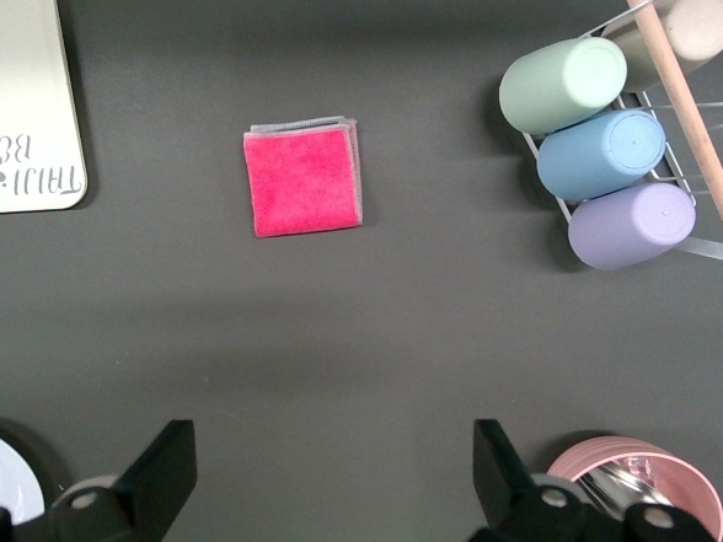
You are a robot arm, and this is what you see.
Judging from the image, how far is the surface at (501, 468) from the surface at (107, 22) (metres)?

0.591m

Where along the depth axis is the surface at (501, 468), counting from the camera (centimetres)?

11.9cm

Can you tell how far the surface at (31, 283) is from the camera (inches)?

22.4in

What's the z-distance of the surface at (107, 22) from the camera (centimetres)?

50.7cm

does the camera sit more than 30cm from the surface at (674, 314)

yep

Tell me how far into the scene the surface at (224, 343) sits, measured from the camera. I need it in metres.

0.578m

